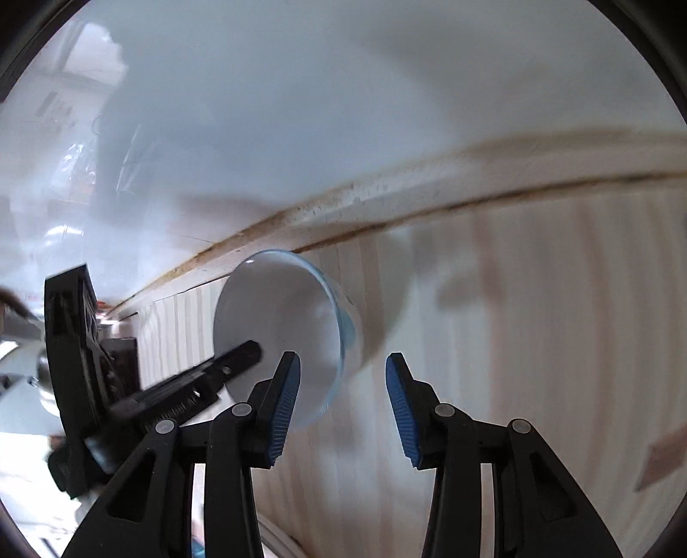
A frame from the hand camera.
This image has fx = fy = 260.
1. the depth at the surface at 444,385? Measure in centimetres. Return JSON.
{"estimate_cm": 14.3}
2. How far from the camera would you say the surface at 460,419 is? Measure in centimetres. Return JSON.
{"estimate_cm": 7.0}
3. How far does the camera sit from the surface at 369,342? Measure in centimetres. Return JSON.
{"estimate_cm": 17.0}
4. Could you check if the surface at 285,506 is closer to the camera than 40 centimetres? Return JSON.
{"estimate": true}
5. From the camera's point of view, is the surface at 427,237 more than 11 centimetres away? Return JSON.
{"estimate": true}
